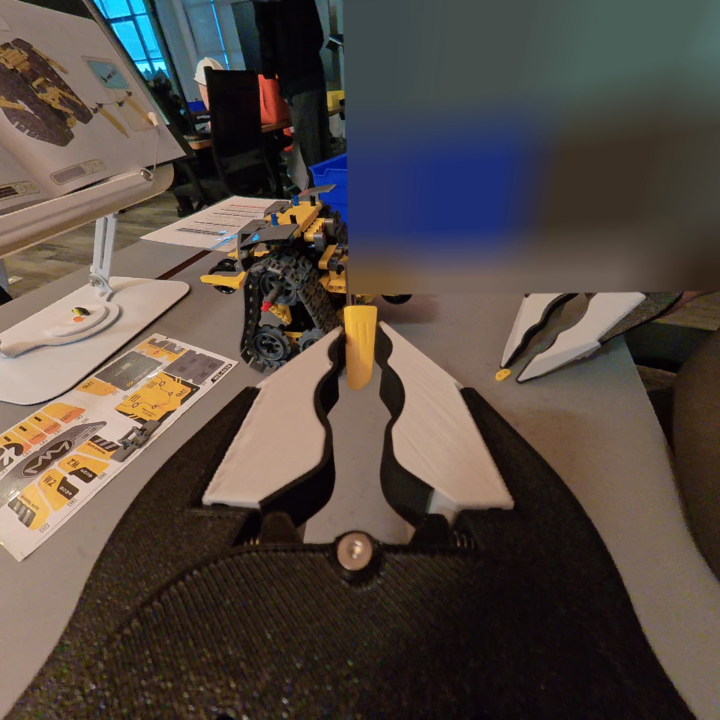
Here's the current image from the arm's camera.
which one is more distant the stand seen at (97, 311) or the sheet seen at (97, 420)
stand
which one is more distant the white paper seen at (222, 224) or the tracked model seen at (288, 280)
white paper
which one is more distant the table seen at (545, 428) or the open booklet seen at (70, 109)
open booklet
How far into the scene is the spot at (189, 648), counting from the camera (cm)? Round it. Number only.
4
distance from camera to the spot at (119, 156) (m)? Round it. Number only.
0.30
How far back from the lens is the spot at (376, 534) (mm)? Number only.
185
